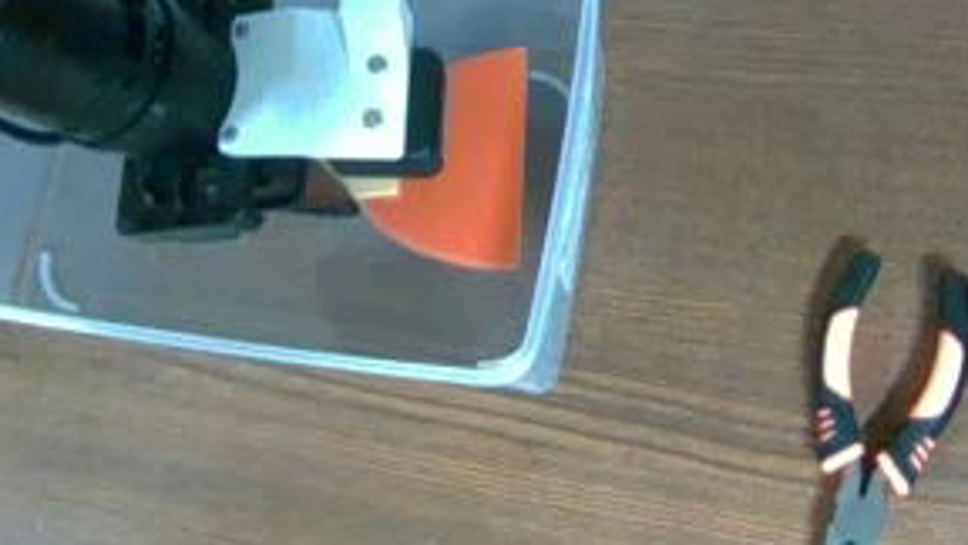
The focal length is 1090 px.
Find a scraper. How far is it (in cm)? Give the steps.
Pixel: (475, 196)
Edges: (441, 261), (452, 66)
Size in the image = √((452 − 441)² + (261 − 66)²) = 195 px
Actual size ≈ 8.6 cm
Depth = focal length × actual size ÷ size in the image = 1090 × 8.6 ÷ 195 = 48.1 cm
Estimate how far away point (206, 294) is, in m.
0.54
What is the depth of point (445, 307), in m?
0.51
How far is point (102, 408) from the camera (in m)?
0.54
